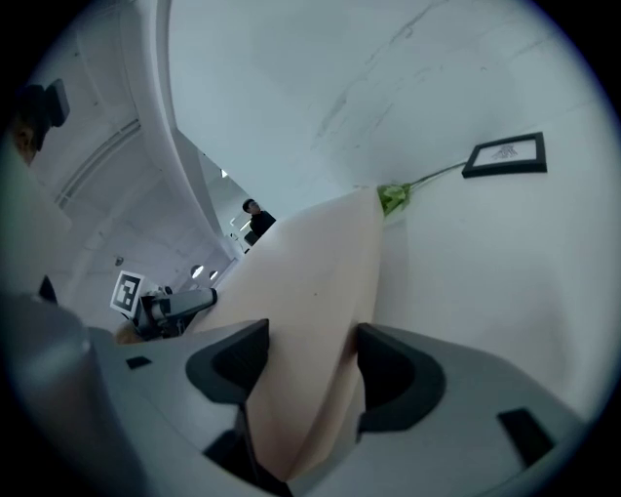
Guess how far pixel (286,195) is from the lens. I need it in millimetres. 706mm
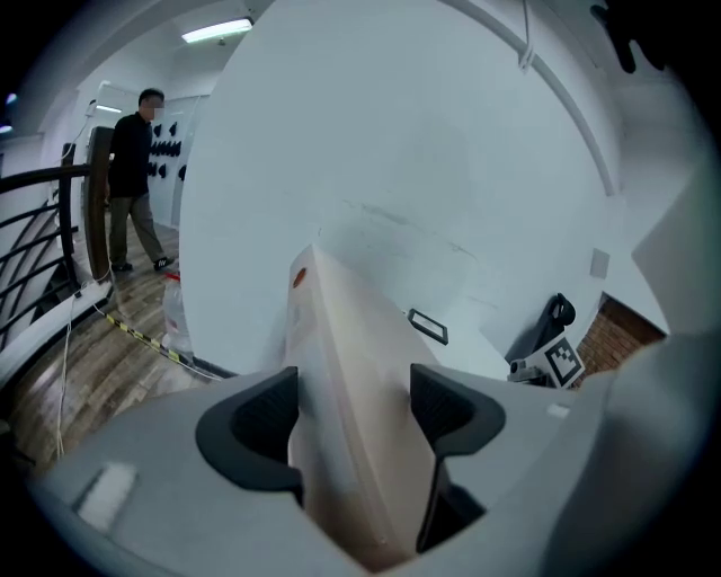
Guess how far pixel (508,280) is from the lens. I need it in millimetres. 599mm
